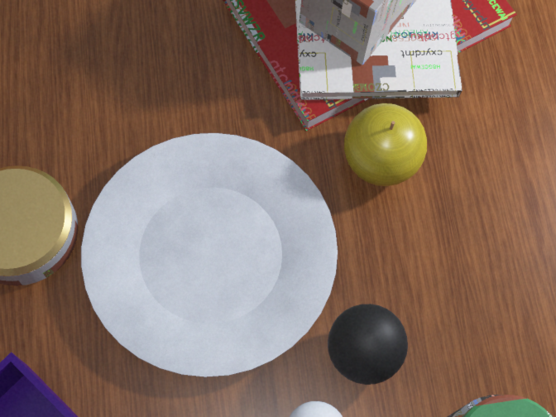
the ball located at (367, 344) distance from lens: 60.9 cm
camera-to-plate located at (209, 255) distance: 68.2 cm
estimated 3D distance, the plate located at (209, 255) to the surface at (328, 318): 10.1 cm
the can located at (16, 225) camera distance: 65.2 cm
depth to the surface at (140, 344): 64.6 cm
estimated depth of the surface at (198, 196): 69.8 cm
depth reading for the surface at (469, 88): 74.3 cm
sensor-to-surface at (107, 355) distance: 65.7 cm
